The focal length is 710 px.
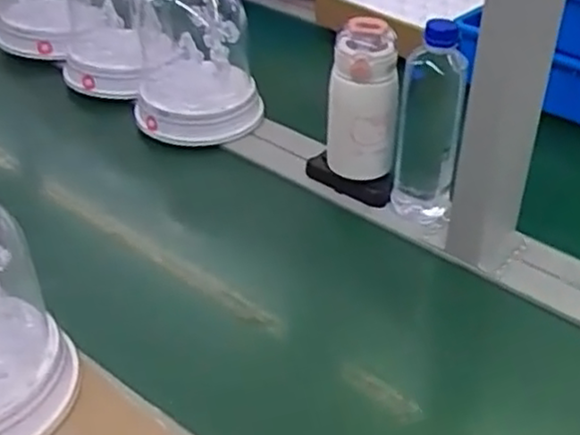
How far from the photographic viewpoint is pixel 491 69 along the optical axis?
671 millimetres

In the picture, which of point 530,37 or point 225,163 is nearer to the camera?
point 530,37

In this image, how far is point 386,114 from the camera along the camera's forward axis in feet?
2.334

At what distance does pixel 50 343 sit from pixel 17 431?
7.4cm

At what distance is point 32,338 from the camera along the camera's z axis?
0.560m

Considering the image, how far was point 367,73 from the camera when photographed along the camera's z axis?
0.675m

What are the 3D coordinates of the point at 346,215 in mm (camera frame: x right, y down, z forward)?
(65, -2, 819)

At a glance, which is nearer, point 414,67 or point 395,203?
point 414,67

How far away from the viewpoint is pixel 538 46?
0.643 m

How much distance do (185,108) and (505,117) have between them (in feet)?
1.258

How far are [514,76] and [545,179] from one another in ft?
0.984

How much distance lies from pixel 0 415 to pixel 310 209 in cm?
41.9

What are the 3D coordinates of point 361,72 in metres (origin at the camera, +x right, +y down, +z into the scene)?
(0.068, -0.139, 0.674)

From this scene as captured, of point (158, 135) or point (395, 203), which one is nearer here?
point (395, 203)

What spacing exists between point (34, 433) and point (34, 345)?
63 millimetres

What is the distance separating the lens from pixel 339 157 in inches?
31.15

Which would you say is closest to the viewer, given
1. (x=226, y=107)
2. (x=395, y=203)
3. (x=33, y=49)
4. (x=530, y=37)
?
(x=530, y=37)

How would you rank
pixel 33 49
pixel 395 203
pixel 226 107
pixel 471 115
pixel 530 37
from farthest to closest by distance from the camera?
pixel 33 49, pixel 226 107, pixel 395 203, pixel 471 115, pixel 530 37

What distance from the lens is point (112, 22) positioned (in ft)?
3.399

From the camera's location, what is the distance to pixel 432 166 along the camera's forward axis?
727 mm

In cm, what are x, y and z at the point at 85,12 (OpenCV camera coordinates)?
(-28.8, -29.4, 106.1)

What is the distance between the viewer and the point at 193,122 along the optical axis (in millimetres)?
860

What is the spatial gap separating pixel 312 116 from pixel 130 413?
81.6cm
